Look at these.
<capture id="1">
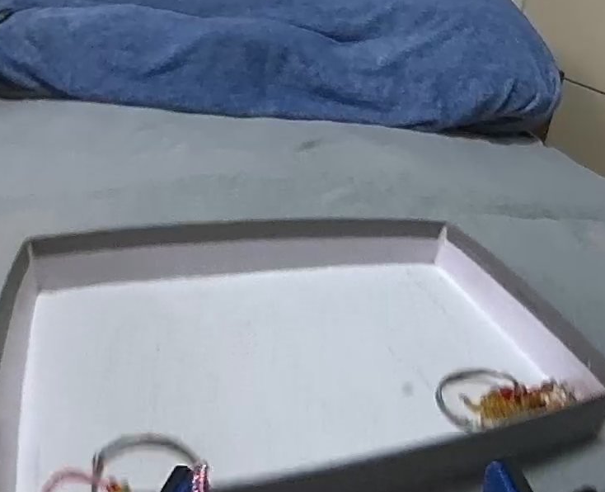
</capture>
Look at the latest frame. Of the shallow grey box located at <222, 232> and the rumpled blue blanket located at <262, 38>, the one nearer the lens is the shallow grey box.
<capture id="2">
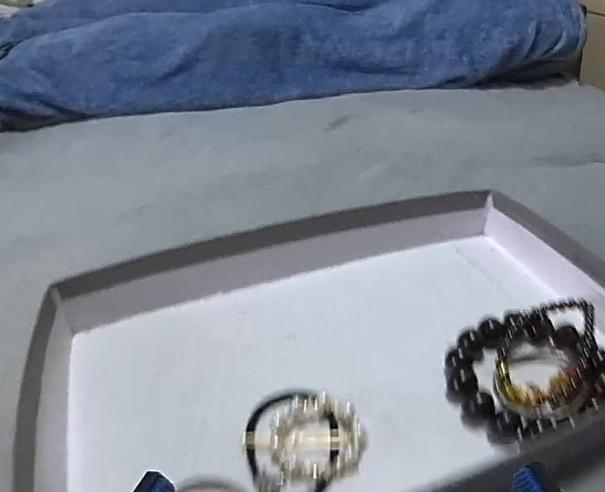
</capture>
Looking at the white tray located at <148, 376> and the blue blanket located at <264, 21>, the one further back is the blue blanket.
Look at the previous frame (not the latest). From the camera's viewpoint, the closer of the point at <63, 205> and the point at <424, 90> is the point at <63, 205>.
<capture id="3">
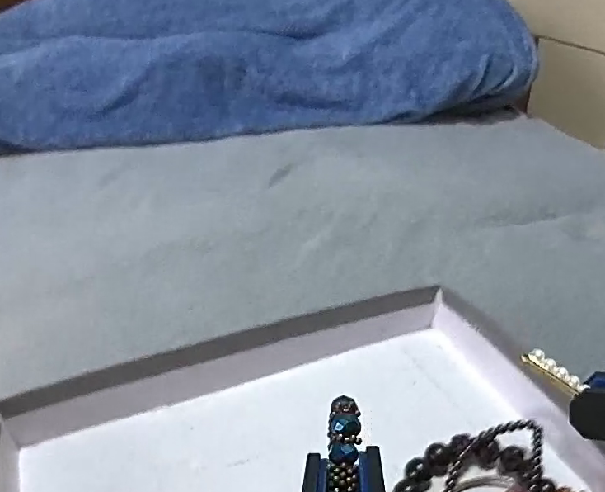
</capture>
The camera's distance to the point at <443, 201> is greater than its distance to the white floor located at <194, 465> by 33.7 centimeters.
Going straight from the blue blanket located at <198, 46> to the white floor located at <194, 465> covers 80.4 centimeters.
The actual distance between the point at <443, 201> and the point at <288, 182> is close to 18.3 centimeters.
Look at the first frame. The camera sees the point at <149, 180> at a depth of 48.7 centimeters.
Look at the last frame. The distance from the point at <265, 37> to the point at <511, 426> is 88.6 centimeters.
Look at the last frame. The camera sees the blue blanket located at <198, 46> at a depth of 87.0 centimeters.
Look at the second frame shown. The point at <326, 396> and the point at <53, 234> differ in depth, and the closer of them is the point at <326, 396>.
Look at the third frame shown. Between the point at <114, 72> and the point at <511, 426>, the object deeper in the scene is the point at <114, 72>.
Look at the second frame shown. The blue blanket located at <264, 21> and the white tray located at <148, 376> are 81.6 centimeters apart.
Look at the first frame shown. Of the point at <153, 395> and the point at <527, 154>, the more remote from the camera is the point at <527, 154>.
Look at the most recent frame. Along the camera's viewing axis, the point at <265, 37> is 94.1 centimeters out.
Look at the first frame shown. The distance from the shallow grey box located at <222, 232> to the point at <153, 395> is 12.3 centimeters.
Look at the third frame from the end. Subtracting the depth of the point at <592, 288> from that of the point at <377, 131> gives 45.6 centimeters.
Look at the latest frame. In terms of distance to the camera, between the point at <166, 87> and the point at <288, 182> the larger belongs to the point at <166, 87>.
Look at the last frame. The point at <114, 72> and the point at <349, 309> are 74.0 centimeters apart.
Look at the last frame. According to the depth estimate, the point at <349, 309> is 30.9 centimeters from the camera.
